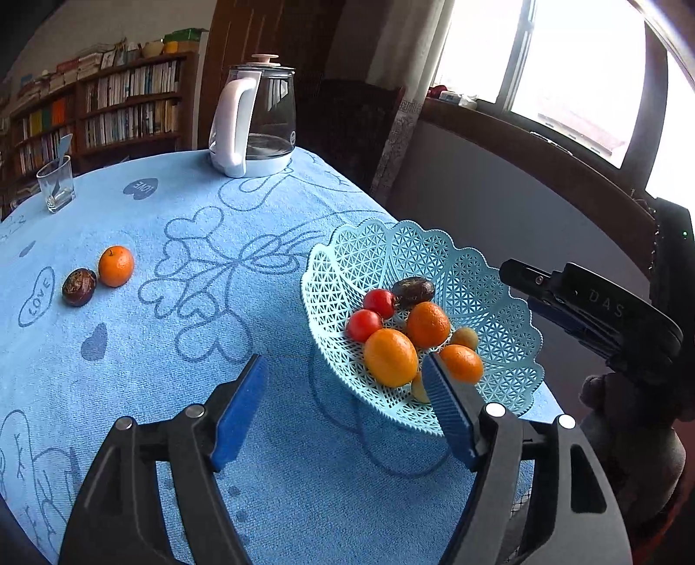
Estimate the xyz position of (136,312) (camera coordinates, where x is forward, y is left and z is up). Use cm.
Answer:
(17.8, 17.9, -2.2)

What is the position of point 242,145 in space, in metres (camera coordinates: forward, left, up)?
(0.334, 0.151, 0.207)

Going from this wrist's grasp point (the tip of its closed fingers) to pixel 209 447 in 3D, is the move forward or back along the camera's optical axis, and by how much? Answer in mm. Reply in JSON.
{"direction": "back", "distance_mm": 70}

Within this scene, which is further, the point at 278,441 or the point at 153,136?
the point at 153,136

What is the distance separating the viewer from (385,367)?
0.576ft

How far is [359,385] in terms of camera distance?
0.17 meters

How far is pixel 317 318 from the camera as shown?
0.607 feet

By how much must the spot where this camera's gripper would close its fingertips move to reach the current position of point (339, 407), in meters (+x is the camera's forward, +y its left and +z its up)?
(0.042, 0.003, -0.049)

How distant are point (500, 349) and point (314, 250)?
19.2 cm

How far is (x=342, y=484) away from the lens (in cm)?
13.0

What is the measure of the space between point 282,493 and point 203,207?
31.8 cm

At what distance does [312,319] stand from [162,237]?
0.21 meters

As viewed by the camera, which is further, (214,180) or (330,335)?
(214,180)

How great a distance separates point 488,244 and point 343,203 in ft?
1.87

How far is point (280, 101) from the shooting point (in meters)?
0.34

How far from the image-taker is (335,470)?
0.14 m

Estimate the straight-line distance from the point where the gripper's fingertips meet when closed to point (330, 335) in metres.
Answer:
0.06

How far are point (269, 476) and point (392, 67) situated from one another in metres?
1.29

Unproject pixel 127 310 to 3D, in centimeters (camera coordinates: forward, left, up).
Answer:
(17.6, 18.9, -2.1)

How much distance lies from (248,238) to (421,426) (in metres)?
0.24

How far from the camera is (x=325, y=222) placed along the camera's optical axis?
13.03 inches

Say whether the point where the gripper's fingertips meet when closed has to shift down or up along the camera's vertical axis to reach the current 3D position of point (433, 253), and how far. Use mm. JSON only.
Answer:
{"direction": "up", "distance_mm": 71}

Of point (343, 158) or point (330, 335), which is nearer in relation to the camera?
point (330, 335)

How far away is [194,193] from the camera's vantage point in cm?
31.7

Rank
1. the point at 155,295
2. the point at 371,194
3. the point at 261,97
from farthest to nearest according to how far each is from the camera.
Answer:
the point at 371,194, the point at 261,97, the point at 155,295

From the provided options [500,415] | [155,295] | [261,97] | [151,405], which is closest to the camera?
[500,415]

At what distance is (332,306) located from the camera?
0.22 meters
